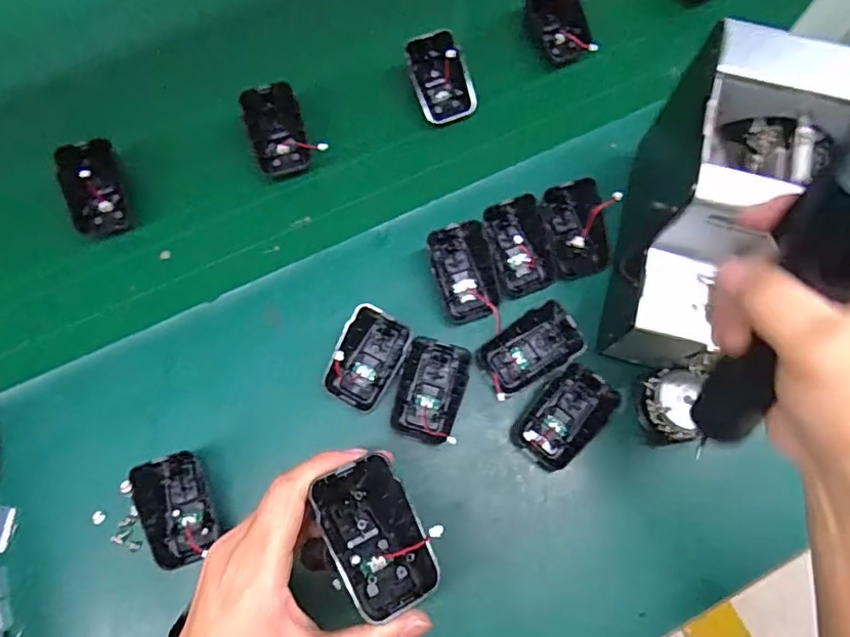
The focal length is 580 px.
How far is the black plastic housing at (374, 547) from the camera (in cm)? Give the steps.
Endpoints: (336, 469), (412, 607)
True span ~ 7.6 cm
Span in pixels = sqrt((412 - 336)**2 + (607 - 469)**2) = 158 px
Depth = focal length * true span / span in pixels = 580 * 7.6 / 158 = 27.9 cm
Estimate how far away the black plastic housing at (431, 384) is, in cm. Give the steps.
Endpoints: (443, 342), (417, 438)
True span ~ 7.0 cm
Span in pixels = sqrt((443 - 417)**2 + (438 - 342)**2) = 99 px
Depth = focal length * true span / span in pixels = 580 * 7.0 / 99 = 41.0 cm
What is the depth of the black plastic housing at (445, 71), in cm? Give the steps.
Endpoints: (423, 34), (454, 122)
True span ~ 7.8 cm
Span in pixels = sqrt((454 - 423)**2 + (122 - 34)**2) = 93 px
Depth = focal length * true span / span in pixels = 580 * 7.8 / 93 = 48.6 cm
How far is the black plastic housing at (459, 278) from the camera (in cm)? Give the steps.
Endpoints: (449, 224), (478, 319)
True span ~ 7.5 cm
Span in pixels = sqrt((478 - 449)**2 + (319 - 224)**2) = 99 px
Depth = focal length * true span / span in pixels = 580 * 7.5 / 99 = 43.9 cm
